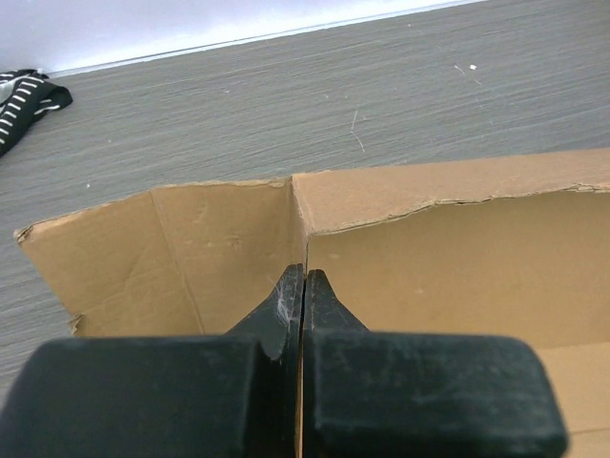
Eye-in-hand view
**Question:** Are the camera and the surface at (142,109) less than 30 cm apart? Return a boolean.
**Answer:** False

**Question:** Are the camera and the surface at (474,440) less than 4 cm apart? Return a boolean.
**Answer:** True

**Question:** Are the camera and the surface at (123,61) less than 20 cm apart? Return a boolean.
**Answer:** False

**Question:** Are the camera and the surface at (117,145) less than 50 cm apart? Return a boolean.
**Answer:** True

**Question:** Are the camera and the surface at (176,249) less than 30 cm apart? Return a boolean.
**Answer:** True

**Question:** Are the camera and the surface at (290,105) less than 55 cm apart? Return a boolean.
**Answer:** True

